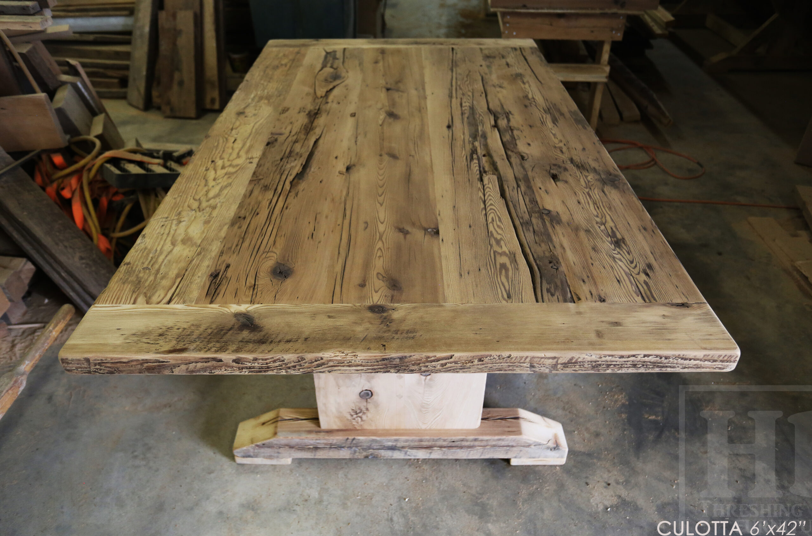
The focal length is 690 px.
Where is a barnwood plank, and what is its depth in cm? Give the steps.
Pixel: (396, 341)
Opposite edges: (64, 346), (731, 341)
Apparent size = √((731 − 64)² + (346 − 341)²) = 667 px
Physical size ≈ 103.8 cm
Depth = focal length × physical size ÷ apparent size = 690 × 103.8 ÷ 667 = 107.4 cm
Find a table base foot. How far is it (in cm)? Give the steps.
Pixel: (402, 444)
Opposite edges: (236, 439), (565, 439)
Apparent size = 565 − 236 = 329 px
Physical size ≈ 76.1 cm
Depth = focal length × physical size ÷ apparent size = 690 × 76.1 ÷ 329 = 159.6 cm
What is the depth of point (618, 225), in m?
1.298
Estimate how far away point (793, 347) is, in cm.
197.0
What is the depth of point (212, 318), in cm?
109.4
